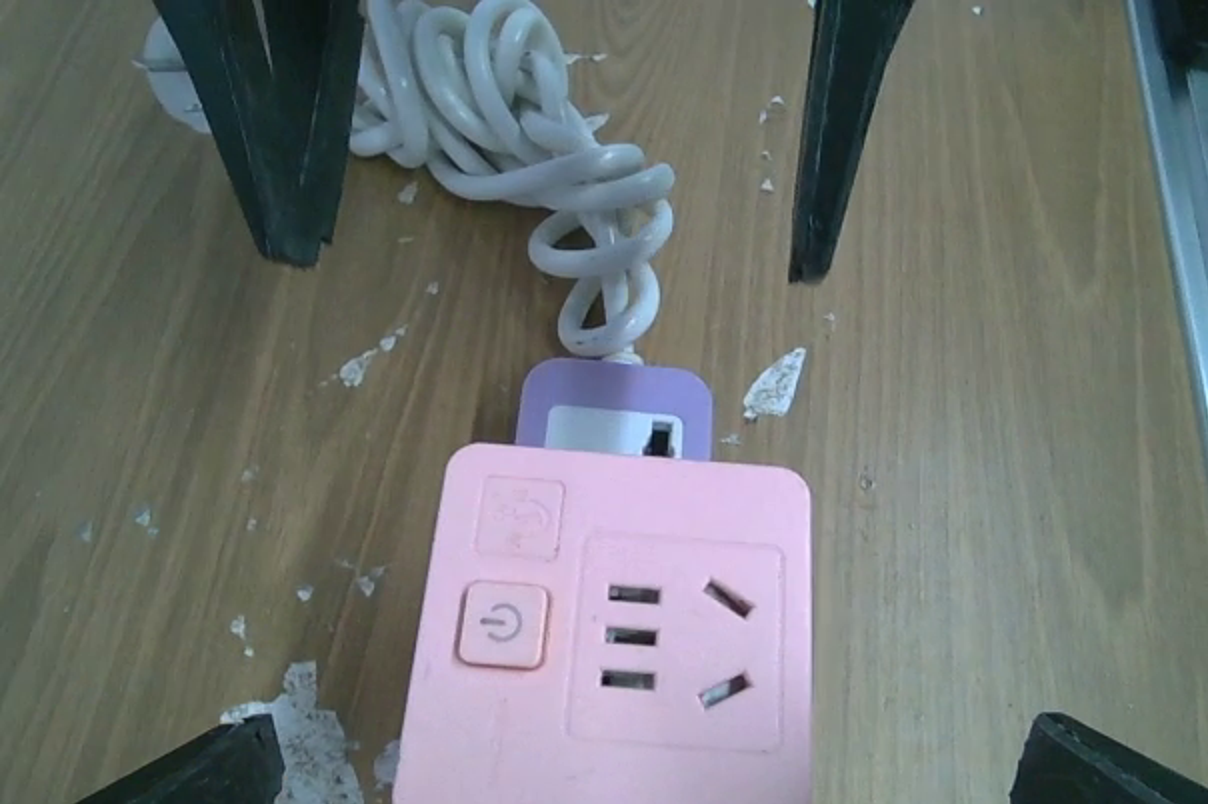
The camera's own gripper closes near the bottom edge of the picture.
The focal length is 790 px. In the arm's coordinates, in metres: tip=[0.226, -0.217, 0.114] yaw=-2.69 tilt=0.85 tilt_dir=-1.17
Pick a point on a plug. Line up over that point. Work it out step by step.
Plug: pixel (611, 685)
Going straight down, the gripper lands at: (637, 776)
Gap right in the image ≈ -0.004 m
Gap up in the image ≈ 0.013 m
Image right, in the arm's axes = (cos(yaw), sin(yaw)) = (cos(-2.69), sin(-2.69)) = (-0.900, -0.436)
Image up, in the arm's axes = (-sin(yaw), cos(yaw)) = (0.436, -0.900)
Move = gap right × image right + gap up × image up = -0.004 × (-0.900, -0.436) + 0.013 × (0.436, -0.900) = (0.009, -0.010) m
Goal = tip + move = (0.226, -0.217) + (0.009, -0.010) = (0.235, -0.227) m
Distance to move = √(0.009² + (-0.010)²) = 0.013 m
Already lined up (within 0.02 m)? 0.013 < 0.02, so yes
